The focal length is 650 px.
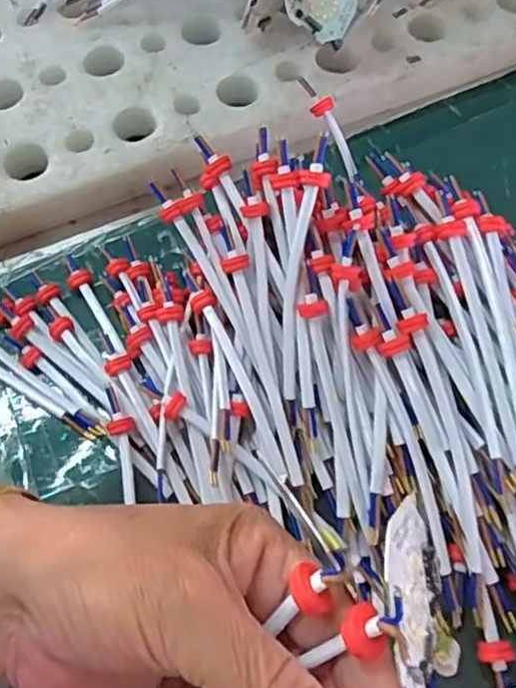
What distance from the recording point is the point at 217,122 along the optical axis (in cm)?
38.0

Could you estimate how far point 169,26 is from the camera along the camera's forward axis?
413mm

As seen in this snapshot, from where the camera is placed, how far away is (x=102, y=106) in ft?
1.25

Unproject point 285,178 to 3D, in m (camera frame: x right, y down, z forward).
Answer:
(0.011, -0.075, 0.287)

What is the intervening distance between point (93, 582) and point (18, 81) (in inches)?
12.76

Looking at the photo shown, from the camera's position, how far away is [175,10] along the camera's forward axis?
417 millimetres

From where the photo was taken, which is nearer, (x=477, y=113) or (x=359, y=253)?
(x=359, y=253)

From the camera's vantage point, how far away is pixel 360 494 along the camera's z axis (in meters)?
0.31

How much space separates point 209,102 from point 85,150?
8.4cm

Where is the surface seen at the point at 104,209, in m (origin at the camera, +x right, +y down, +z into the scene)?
(-0.095, -0.084, 0.386)

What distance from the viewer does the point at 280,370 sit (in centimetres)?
31.3

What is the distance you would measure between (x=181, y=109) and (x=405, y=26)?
6.56 inches

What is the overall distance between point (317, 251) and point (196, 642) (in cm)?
17.1

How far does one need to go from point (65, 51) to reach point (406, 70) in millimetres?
223

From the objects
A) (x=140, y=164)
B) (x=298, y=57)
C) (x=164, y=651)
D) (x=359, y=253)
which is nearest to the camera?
(x=164, y=651)

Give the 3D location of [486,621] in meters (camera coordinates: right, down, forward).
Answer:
(0.087, 0.105, 0.297)

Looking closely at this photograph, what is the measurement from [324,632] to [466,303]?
16.2 cm

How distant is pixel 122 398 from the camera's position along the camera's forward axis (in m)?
0.33

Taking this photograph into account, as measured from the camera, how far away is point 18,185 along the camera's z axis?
35.6 cm

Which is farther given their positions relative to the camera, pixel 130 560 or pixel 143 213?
pixel 143 213

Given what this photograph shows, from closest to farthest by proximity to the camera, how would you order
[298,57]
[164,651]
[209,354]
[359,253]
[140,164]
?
[164,651]
[359,253]
[209,354]
[140,164]
[298,57]

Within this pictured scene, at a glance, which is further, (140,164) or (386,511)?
(140,164)

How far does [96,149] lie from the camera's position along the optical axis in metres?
0.37
